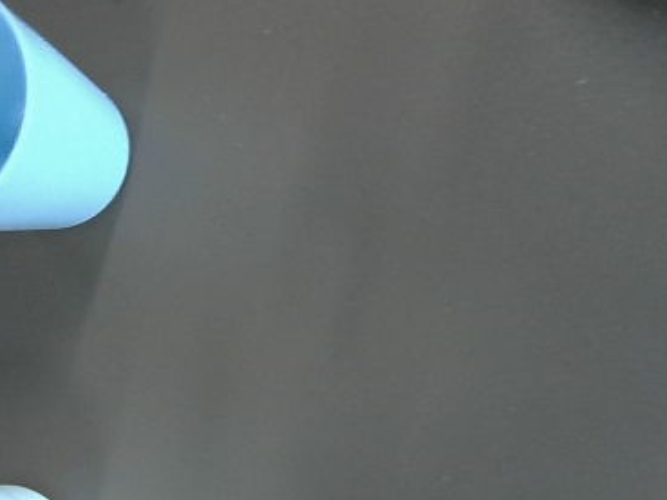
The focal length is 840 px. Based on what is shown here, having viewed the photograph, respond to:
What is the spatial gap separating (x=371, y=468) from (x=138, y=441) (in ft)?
0.282

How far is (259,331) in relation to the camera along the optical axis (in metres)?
0.298

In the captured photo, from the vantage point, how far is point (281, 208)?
0.989 ft

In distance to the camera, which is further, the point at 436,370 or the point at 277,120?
the point at 277,120

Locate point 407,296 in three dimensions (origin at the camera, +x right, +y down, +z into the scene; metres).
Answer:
(0.026, 0.016, 0.288)

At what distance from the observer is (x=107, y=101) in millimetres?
311

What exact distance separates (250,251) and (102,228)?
0.059 m

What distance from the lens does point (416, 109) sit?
0.966 ft

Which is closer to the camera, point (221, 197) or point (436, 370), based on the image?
point (436, 370)

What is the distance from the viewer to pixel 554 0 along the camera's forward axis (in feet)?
0.945

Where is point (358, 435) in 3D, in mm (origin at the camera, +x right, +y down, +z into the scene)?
(9, 64, 287)

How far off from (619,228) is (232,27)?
0.157 meters

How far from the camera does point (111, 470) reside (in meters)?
0.305

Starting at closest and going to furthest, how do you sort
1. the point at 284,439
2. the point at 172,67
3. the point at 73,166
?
the point at 73,166 → the point at 284,439 → the point at 172,67

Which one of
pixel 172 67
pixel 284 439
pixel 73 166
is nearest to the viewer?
pixel 73 166

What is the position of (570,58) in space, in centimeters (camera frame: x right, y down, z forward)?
(8.1, -6.6, 28.5)

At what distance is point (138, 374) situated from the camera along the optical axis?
30.7 cm

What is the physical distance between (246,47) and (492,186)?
10.5cm

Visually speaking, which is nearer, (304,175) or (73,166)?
(73,166)

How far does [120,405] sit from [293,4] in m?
0.161

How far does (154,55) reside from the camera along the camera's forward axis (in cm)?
31.9

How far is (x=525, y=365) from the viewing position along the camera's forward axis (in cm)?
27.8

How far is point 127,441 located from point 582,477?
0.160 metres
